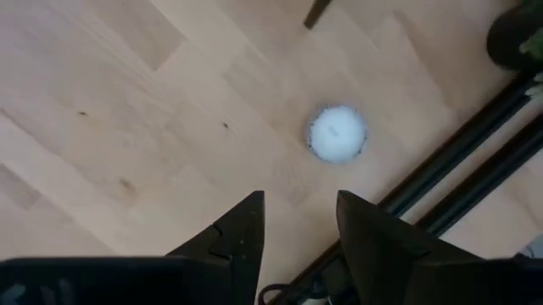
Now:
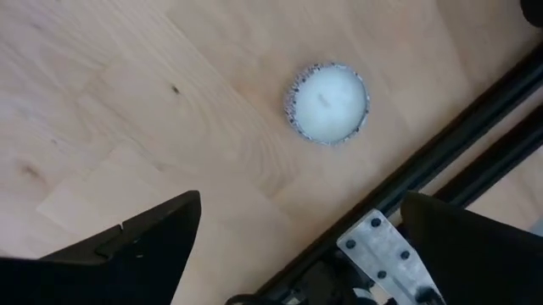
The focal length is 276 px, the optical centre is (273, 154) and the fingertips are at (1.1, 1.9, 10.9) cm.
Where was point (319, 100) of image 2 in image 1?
[330, 131]
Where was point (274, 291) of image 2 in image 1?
[303, 282]
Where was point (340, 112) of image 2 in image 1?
[346, 139]
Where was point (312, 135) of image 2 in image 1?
[325, 156]
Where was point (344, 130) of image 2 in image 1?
[350, 152]
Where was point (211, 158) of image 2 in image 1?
[251, 174]
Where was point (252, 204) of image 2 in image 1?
[283, 211]
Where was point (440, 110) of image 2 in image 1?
[433, 134]
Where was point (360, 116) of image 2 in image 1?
[361, 141]
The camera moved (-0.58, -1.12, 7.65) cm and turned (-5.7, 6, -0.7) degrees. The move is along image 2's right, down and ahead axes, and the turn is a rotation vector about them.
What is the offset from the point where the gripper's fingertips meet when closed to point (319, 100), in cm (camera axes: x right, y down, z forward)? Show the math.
Match in image 1: (330, 131)
Lens distortion: small
Without the rotation = (330, 131) rotated by (5.7, -6, 0.7) degrees = (301, 104)
Parallax in x = 301 − 319 = -18 px
Pixels from centre = 301 − 273 = 28 px
Depth = (focal length × move right − pixels from centre × move ahead) / parallax = (276 × (-0.58) − 28 × 7.65) / (-18) = (-160.08 − 214.2) / (-18) = -374.28 / (-18) = 20.8 cm
Right of the camera = (x − centre x) × depth / focal length = (319 − 273) × 20.8 / 276 = 3.5 cm
Down from the camera = (y − centre y) × depth / focal length = (100 − 154) × 20.8 / 276 = -4.1 cm
Offset = (right, down, depth) − fingertips = (3.5, -4.1, 20.8) − (1.1, 1.9, 10.9) = (2.4, -6.0, 9.9) cm
Between the fingers? no
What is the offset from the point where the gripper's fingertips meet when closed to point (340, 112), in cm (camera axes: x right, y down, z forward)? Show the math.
Match in image 1: (346, 139)
Lens distortion: small
Without the rotation = (346, 139) rotated by (5.7, -6, 0.7) degrees = (317, 113)
Parallax in x = 317 − 340 = -23 px
Pixels from centre = 317 − 273 = 44 px
Depth = (focal length × move right − pixels from centre × move ahead) / parallax = (276 × (-0.58) − 44 × 7.65) / (-23) = (-160.08 − 336.6) / (-23) = -496.68 / (-23) = 21.6 cm
Right of the camera = (x − centre x) × depth / focal length = (340 − 273) × 21.6 / 276 = 5.2 cm
Down from the camera = (y − centre y) × depth / focal length = (112 − 154) × 21.6 / 276 = -3.3 cm
Offset = (right, down, depth) − fingertips = (5.2, -3.3, 21.6) − (1.1, 1.9, 10.9) = (4.1, -5.2, 10.7) cm
Between the fingers? no
